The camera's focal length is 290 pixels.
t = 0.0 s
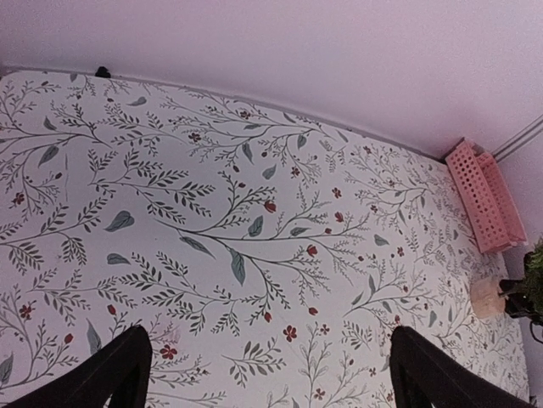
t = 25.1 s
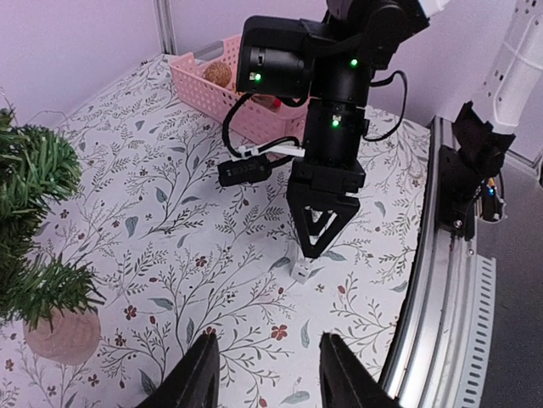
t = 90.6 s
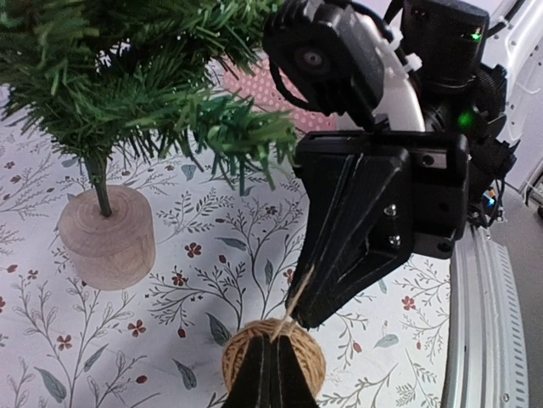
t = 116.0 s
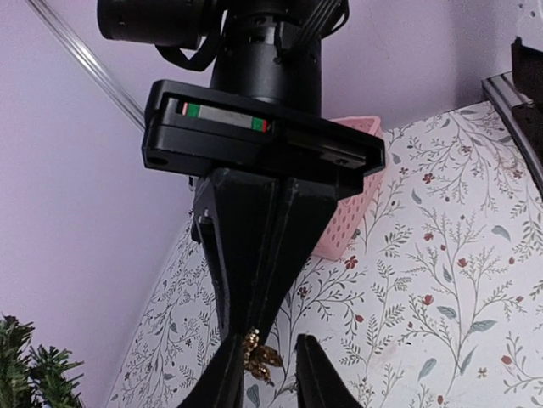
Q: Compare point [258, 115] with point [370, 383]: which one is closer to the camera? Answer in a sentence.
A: Comparing point [258, 115] and point [370, 383], the smaller distance from the camera belongs to point [258, 115].
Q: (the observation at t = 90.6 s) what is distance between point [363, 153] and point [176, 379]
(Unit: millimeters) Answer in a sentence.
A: Taking depth into account, point [363, 153] and point [176, 379] are 193 mm apart.
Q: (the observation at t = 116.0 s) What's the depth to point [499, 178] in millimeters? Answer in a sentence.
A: From where the picture was taken, point [499, 178] is about 288 mm away.
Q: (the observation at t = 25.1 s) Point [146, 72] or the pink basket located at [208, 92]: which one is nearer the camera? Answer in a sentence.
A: Between point [146, 72] and the pink basket located at [208, 92], the one closer to the camera is the pink basket located at [208, 92].
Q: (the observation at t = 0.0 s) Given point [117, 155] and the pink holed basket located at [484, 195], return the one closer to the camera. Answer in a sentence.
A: Of point [117, 155] and the pink holed basket located at [484, 195], the one in front from the camera's view is point [117, 155].
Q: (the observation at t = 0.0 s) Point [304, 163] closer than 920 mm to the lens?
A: yes
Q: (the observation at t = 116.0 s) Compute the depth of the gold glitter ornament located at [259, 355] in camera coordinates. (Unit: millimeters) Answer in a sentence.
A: Relative to the camera, the gold glitter ornament located at [259, 355] sits at a depth of 102 mm.
